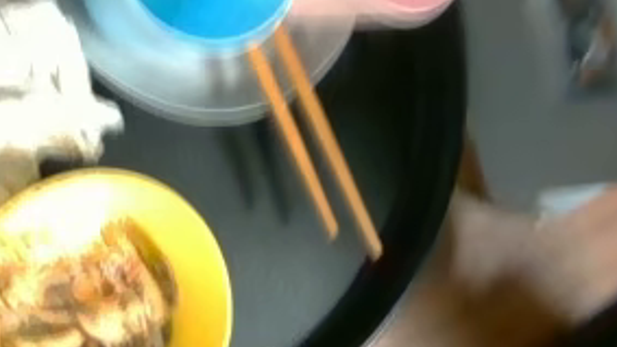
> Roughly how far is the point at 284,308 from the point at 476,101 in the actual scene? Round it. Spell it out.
seventeen centimetres
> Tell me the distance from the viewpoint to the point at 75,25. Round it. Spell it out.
thirty centimetres
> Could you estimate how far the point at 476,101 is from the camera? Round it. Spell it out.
forty-four centimetres
